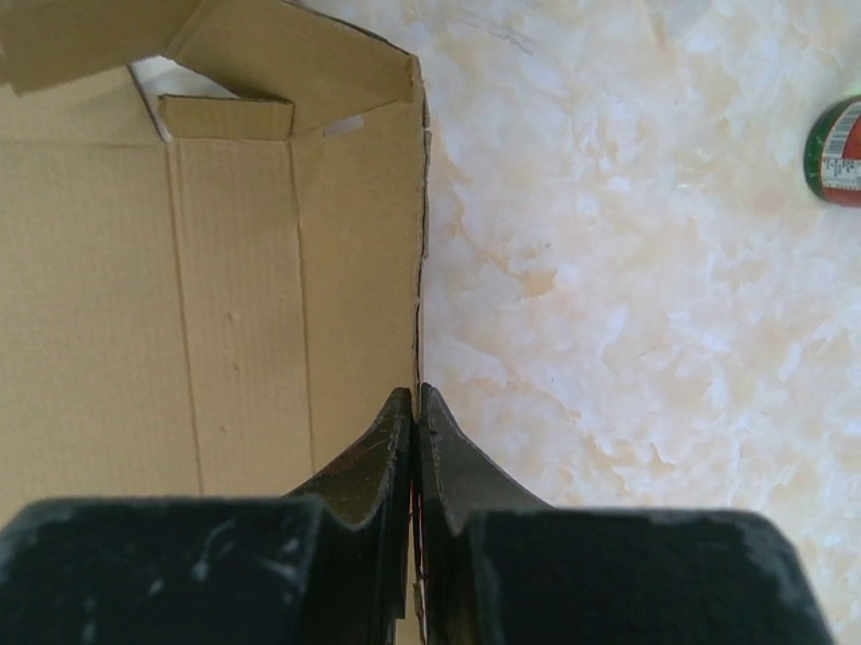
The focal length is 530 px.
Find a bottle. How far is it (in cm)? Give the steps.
Position in the image: (832, 151)
Edge pixels: (832, 105), (832, 202)
Span in the image = 202 - 105 = 97 px
Real span ≈ 5.3 cm
Depth = focal length * real span / span in the image = 530 * 5.3 / 97 = 29.0 cm
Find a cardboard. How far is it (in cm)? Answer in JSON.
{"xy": [210, 288], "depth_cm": 21.8}
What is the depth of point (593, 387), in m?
0.288
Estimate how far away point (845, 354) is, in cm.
34.0
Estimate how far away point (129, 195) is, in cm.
20.0
